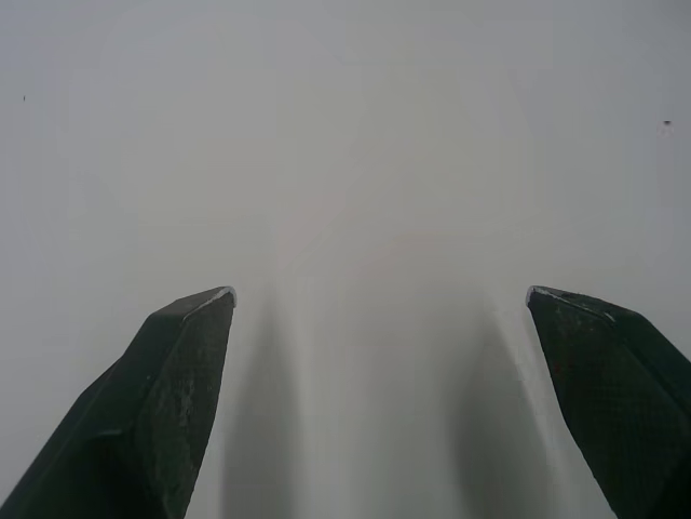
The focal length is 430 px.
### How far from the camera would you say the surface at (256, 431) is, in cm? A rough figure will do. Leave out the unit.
11

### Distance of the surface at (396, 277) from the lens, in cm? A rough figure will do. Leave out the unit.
13

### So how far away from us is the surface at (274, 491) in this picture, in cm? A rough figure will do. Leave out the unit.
11

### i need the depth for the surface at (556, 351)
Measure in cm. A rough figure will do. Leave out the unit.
9

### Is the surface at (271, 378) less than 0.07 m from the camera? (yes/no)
no

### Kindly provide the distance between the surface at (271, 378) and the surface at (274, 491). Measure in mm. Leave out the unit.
29

